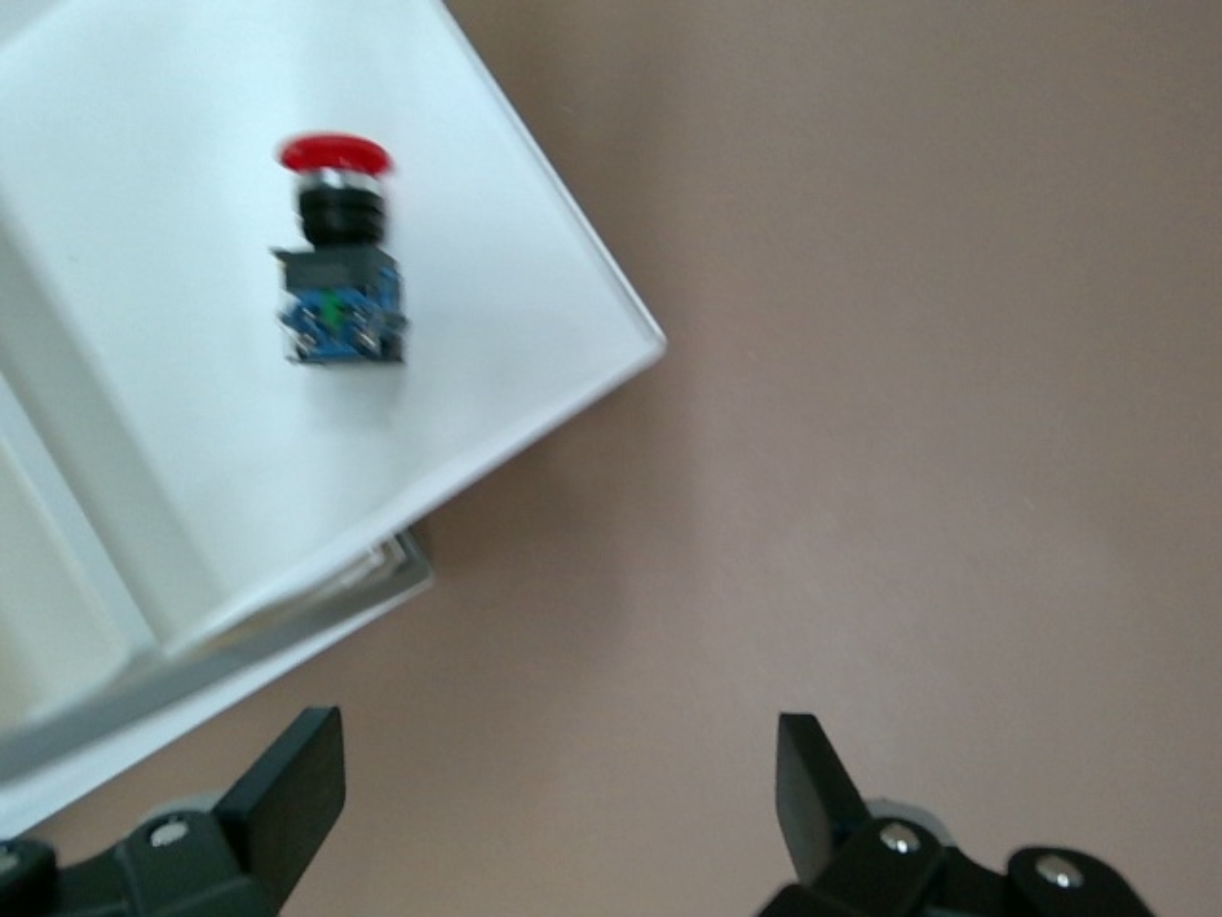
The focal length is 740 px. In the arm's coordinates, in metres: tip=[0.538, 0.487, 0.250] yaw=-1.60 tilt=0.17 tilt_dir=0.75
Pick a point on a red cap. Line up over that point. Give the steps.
Red cap: pixel (316, 151)
Going straight down, the gripper lands at: (648, 569)
Error right in the image ≈ -0.101 m
Error up in the image ≈ 0.168 m
Image right, in the arm's axes = (cos(yaw), sin(yaw)) = (cos(-1.60), sin(-1.60)) = (-0.029, -1.000)
Image up, in the arm's axes = (-sin(yaw), cos(yaw)) = (1.000, -0.029)
Move = error right × image right + error up × image up = -0.101 × (-0.029, -1.000) + 0.168 × (1.000, -0.029) = (0.171, 0.096) m
Goal = tip + move = (0.538, 0.487) + (0.171, 0.096) = (0.709, 0.583) m
Length of the move = √(0.171² + 0.096²) = 0.196 m
Lined up already (within 0.02 m)? 0.196 ≥ 0.02, so no
